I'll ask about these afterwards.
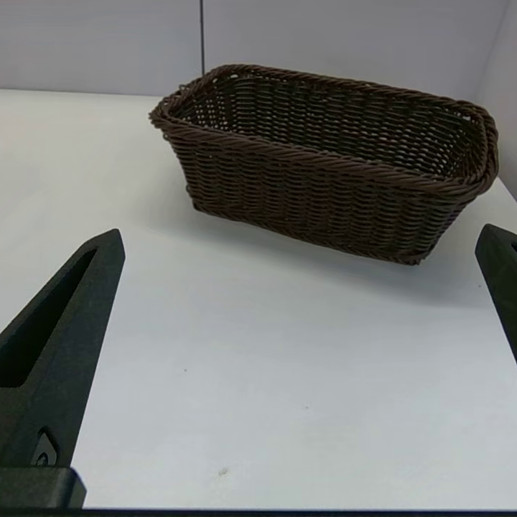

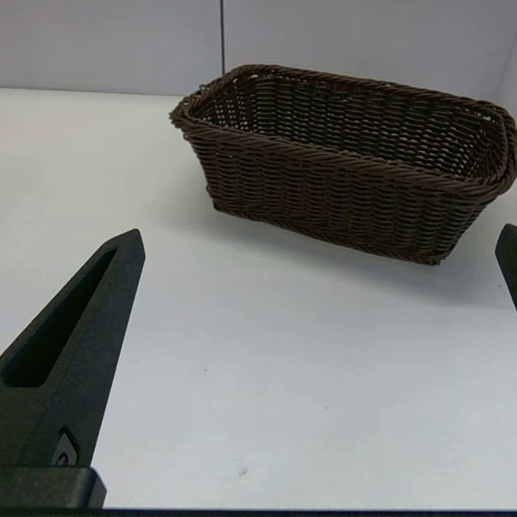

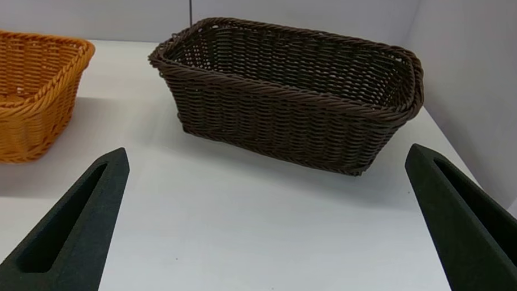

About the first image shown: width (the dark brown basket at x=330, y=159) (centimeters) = 26.3
